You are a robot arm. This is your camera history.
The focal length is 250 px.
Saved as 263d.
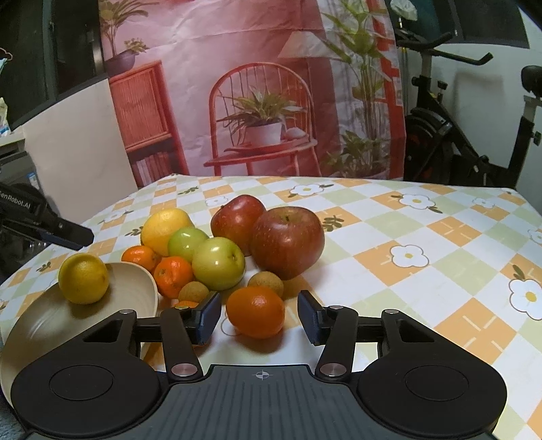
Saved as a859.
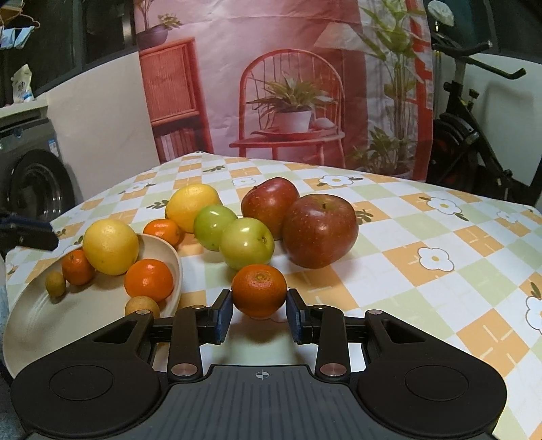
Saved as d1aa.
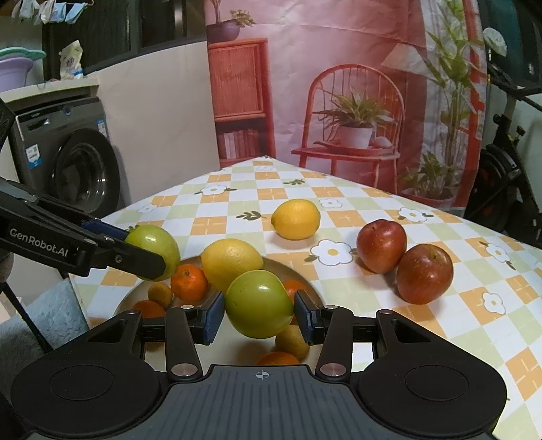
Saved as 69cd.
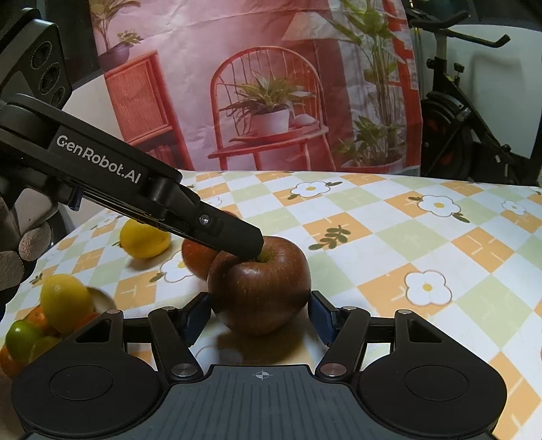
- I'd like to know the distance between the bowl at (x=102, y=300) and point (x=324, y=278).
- Approx. 200 mm
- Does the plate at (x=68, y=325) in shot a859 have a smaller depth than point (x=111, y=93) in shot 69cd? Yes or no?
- Yes
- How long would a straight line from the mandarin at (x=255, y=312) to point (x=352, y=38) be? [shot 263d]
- Approx. 1166 mm
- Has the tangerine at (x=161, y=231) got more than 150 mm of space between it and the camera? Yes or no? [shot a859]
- Yes
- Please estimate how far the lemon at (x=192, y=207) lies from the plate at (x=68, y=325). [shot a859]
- Approx. 178 mm
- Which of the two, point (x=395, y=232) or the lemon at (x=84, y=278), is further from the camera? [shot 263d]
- Point (x=395, y=232)
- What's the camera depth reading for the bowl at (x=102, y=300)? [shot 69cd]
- Approx. 196 mm
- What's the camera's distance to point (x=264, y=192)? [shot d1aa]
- Approx. 495 mm
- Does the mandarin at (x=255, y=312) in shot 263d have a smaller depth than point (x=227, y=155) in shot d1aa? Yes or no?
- Yes
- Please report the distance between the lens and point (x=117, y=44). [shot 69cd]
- Approx. 565 mm
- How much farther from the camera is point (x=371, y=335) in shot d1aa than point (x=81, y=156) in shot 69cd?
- 21 mm
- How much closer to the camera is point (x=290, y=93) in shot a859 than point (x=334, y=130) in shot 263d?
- 146 mm
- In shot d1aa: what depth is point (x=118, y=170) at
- Approx. 1123 mm
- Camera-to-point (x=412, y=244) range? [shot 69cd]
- Approx. 201 mm
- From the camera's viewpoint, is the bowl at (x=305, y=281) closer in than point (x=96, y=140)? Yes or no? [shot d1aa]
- Yes
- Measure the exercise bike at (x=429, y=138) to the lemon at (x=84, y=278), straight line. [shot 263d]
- Approx. 1340 mm
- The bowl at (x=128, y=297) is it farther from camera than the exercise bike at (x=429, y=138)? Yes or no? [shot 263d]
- No
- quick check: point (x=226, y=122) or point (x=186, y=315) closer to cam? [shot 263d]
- Point (x=186, y=315)
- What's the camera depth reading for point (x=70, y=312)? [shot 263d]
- Approx. 212 mm
